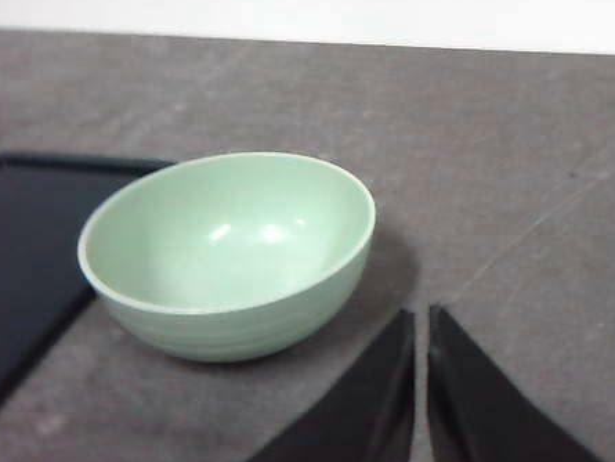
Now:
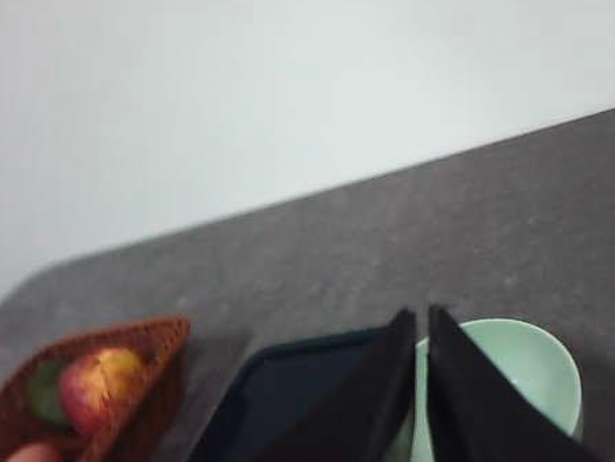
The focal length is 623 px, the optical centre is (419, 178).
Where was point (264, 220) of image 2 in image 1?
[58, 43]
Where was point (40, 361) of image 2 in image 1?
out of view
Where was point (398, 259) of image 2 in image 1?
[208, 111]
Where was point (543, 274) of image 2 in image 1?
[362, 157]
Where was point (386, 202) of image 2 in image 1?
[212, 62]
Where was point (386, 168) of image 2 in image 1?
[224, 33]
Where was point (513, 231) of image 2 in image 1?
[343, 117]
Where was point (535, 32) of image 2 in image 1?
out of view
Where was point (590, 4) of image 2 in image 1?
out of view
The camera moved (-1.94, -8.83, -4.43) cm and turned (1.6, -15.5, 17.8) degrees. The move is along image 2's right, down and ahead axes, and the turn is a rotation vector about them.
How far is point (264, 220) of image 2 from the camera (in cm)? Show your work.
In image 1: (58, 43)
Lens distortion: small
Corrected for the turn = (58, 43) rotated by (-1.6, 15.5, -17.8) degrees = (238, 154)
Disparity in y = 154 - 220 = -66 px
Pixels from centre = 154 - 178 = -24 px
Depth = (focal length × move down - pixels from centre × move ahead) / disparity = (623 × (-8.83) - (-24) × (-4.43)) / (-66) = (-5501.09 - 106.32) / (-66) = -5607.41 / (-66) = 85.0 cm
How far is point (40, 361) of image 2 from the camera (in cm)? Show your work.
In image 1: out of view, so can't triangulate
Estimated depth ≈ 60.0 cm
